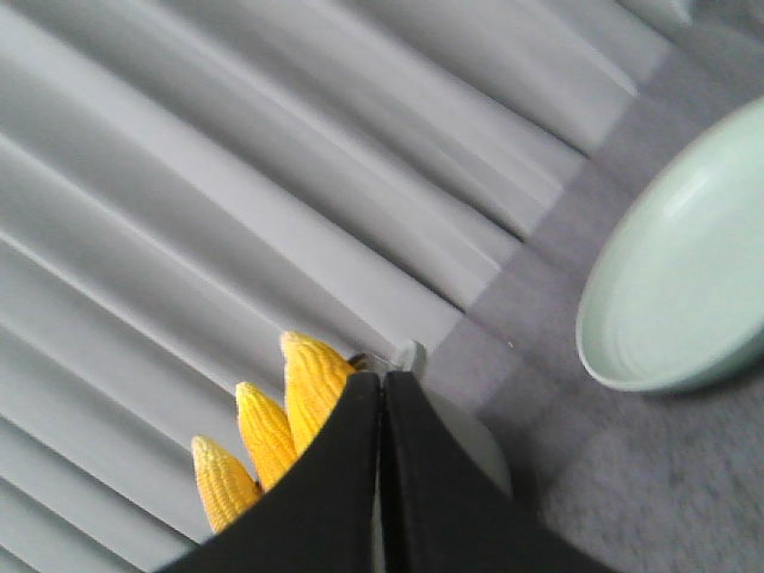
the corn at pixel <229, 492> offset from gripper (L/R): Left: 118 millimeters
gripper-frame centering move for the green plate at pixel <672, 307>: Right: 168 millimeters, then down: 72 millimeters
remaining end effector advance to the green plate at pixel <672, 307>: 208 millimeters
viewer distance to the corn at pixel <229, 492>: 473 millimeters
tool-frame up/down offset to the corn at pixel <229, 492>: Down: 263 millimeters
